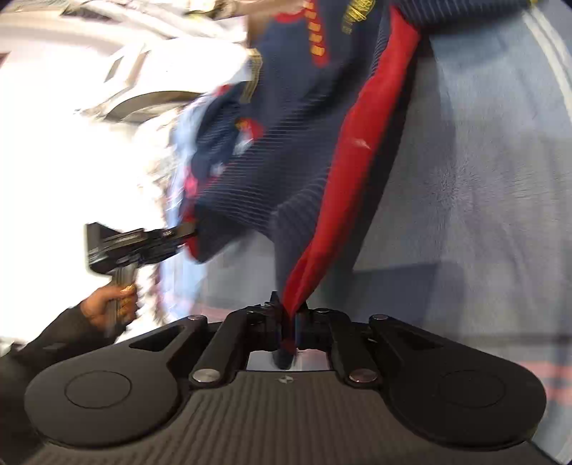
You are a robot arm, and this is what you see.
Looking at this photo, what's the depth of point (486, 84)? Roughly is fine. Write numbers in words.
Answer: Twelve centimetres
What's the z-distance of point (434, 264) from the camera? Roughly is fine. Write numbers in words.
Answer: Sixteen centimetres
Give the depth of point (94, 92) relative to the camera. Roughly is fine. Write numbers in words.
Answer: Seventy-six centimetres
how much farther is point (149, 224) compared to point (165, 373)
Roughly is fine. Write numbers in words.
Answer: Seventy-five centimetres
